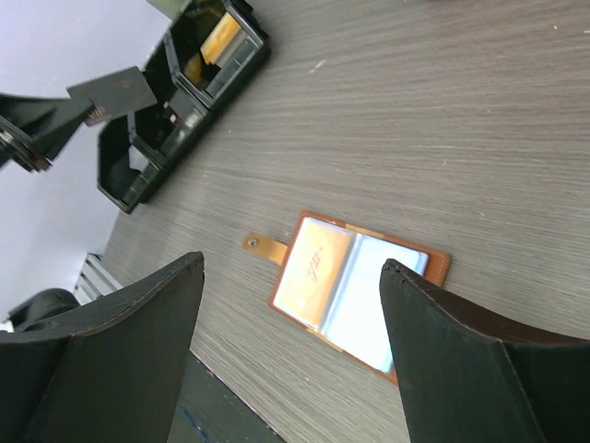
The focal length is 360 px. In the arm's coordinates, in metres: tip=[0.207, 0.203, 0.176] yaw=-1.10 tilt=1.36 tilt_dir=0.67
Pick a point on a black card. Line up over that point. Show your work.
Black card: at (122, 92)
Where the gripper would land: (441, 311)
Offset right in the picture: about -0.287 m
Offset up in the picture: about 0.269 m
Picture right, in the arm's axes = (cos(yaw), sin(yaw)) = (cos(-1.10), sin(-1.10)) = (0.454, -0.891)
Picture up, in the arm's axes = (-sin(yaw), cos(yaw)) = (0.891, 0.454)
Move = offset right * picture right + offset up * picture up = -0.287 * (0.454, -0.891) + 0.269 * (0.891, 0.454) = (0.109, 0.378) m
Target = tip + move = (0.207, 0.203) + (0.109, 0.378) = (0.316, 0.581) m
Distance to move = sqrt(0.109^2 + 0.378^2) = 0.393 m
Already lined up (within 0.02 m)? 0.393 >= 0.02, so no
